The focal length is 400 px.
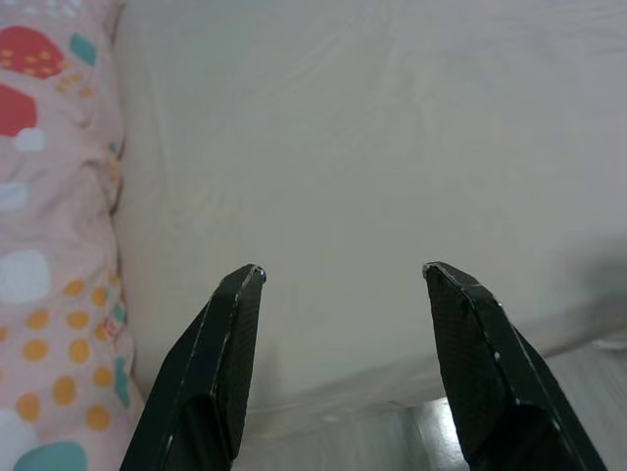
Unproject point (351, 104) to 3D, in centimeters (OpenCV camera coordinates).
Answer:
(3.7, -14.1, 42.7)

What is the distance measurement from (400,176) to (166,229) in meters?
0.230

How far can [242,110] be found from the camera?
44.7cm

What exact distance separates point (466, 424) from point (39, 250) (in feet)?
1.001

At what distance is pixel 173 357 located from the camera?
7.4cm

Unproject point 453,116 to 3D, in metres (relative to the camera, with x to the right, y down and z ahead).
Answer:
(0.136, -0.121, 0.400)

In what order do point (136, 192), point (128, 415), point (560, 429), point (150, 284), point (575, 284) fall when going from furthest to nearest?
point (136, 192) > point (150, 284) > point (575, 284) > point (128, 415) > point (560, 429)

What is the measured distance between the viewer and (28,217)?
29.3 centimetres

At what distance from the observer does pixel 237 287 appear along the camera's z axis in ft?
0.298

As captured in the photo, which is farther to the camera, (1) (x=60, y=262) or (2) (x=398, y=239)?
(2) (x=398, y=239)

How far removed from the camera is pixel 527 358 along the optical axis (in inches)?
2.83

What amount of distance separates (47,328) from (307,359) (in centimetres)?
18.5

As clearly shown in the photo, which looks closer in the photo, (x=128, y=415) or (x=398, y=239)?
(x=128, y=415)

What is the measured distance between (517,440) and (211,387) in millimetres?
54

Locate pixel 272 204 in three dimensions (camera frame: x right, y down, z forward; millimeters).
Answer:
(-42, -32, 386)

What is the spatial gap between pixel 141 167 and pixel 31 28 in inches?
6.44

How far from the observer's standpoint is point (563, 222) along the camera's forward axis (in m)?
0.336

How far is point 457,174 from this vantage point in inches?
14.60

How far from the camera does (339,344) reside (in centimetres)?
32.7

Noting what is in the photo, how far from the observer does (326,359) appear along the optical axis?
1.075 feet

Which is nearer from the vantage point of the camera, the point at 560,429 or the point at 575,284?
the point at 560,429

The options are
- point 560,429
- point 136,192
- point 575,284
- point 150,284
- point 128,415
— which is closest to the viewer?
point 560,429

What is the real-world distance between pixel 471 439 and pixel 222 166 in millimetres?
375
